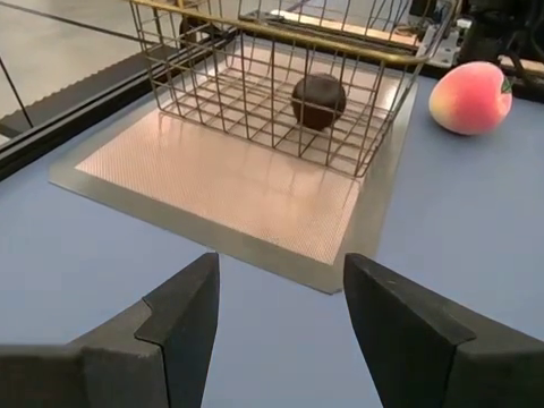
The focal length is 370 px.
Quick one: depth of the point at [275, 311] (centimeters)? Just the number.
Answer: 24.3
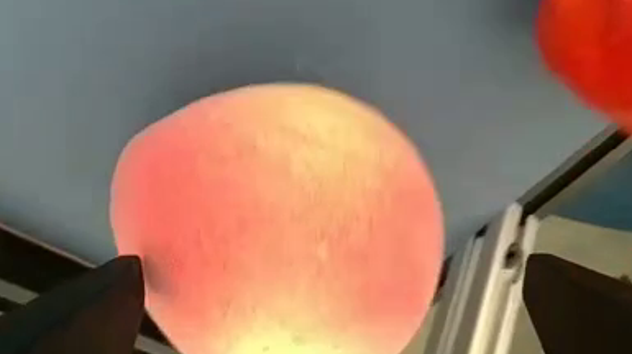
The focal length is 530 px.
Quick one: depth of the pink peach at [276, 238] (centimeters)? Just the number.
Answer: 10.6
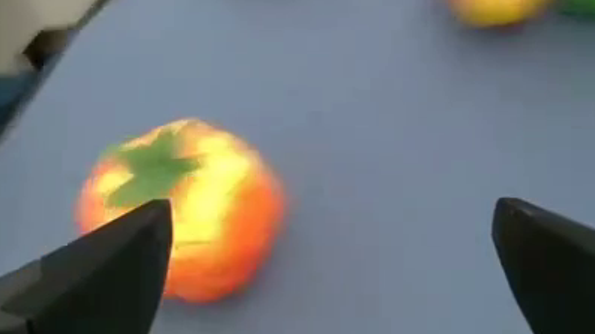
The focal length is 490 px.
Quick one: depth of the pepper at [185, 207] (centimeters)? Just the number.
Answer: 18.2
